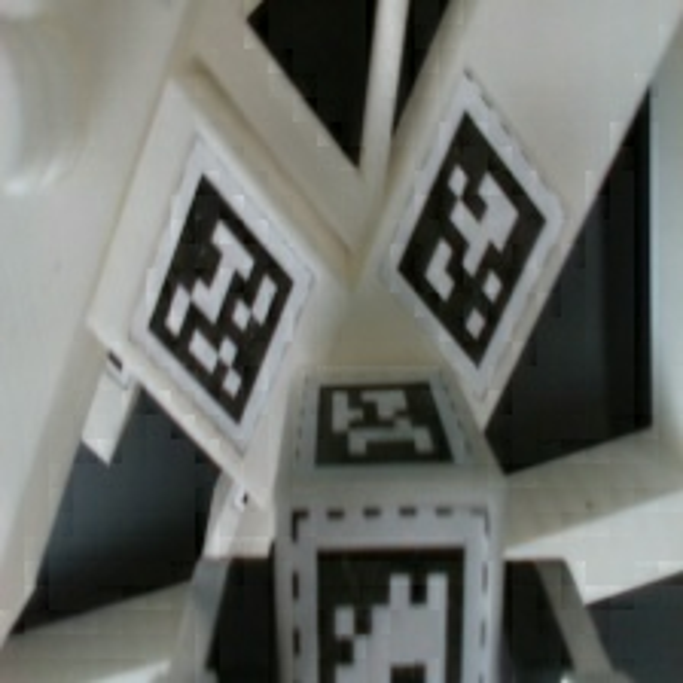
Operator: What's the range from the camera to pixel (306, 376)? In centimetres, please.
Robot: 9.1cm.
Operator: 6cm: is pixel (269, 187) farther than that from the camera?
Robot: Yes.
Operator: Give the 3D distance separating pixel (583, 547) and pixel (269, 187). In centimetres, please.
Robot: 15.1cm.
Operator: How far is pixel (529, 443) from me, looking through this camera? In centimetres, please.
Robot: 20.3cm.
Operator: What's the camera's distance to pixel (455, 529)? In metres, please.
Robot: 0.063m.
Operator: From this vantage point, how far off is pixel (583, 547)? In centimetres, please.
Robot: 18.1cm.
